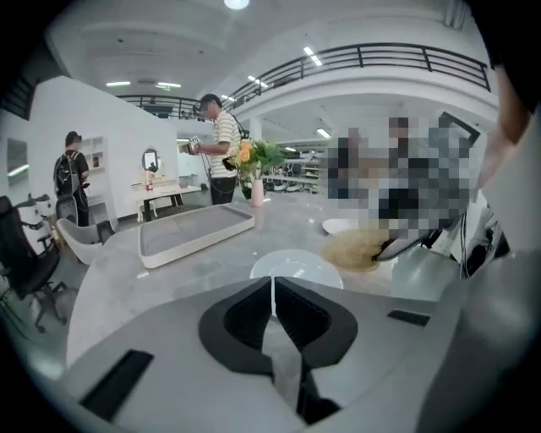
Q1. Tell me the distance from the viewpoint to the point at (264, 215). (Unit: millimeters) Roughly is fine. Reply in plain English.
A1. Depth: 495mm.

Q2. From the point at (157, 274), how far is the point at (207, 135), in millimeters? Roughly is fine. Reply in plain English.
A2. I'd say 5665mm.

Q3. Depth of the point at (157, 274) from the viewer, in millimeters? Roughly is fine. Reply in plain English.
A3. Approximately 183mm.

